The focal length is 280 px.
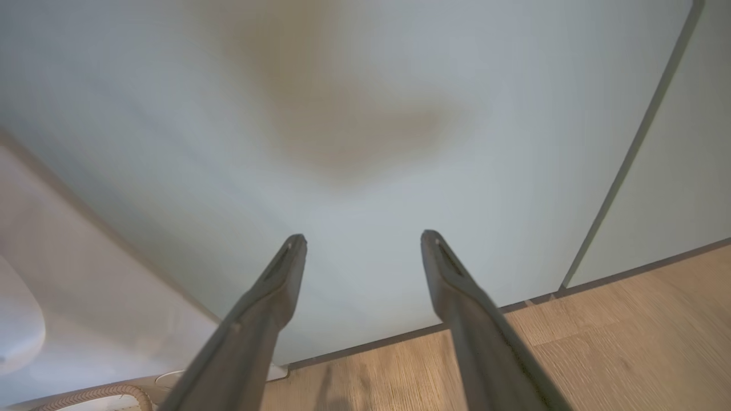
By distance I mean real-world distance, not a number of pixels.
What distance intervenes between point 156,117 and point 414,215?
0.604ft

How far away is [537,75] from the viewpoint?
0.170 meters

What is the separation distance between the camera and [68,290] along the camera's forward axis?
21.9cm

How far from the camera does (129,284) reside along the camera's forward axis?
0.227 m

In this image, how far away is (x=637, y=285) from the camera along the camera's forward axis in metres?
0.450

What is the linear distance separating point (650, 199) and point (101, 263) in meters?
0.512

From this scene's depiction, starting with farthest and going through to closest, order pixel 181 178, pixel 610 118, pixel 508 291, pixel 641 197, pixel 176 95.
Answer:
pixel 508 291 → pixel 641 197 → pixel 610 118 → pixel 181 178 → pixel 176 95

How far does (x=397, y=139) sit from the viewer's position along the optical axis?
0.182 metres

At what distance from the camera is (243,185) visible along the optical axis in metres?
0.184

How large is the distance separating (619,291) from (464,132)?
488 millimetres

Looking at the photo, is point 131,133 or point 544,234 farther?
point 544,234

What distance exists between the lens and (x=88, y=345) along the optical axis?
27.7cm

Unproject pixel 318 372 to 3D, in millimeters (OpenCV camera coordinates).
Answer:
(-71, 273, 449)

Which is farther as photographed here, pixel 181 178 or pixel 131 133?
pixel 181 178

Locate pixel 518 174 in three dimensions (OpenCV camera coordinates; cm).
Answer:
(12.6, -2.4, 22.3)

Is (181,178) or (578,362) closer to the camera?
(181,178)

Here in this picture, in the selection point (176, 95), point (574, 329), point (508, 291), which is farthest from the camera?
point (574, 329)

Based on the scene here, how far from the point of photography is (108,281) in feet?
0.723

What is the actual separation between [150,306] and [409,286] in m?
0.252

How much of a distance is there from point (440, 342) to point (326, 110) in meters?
0.425

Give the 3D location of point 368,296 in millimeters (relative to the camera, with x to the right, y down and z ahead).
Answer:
(7, 100, 303)

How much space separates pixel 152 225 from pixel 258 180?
0.084 meters

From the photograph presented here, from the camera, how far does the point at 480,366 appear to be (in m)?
0.063
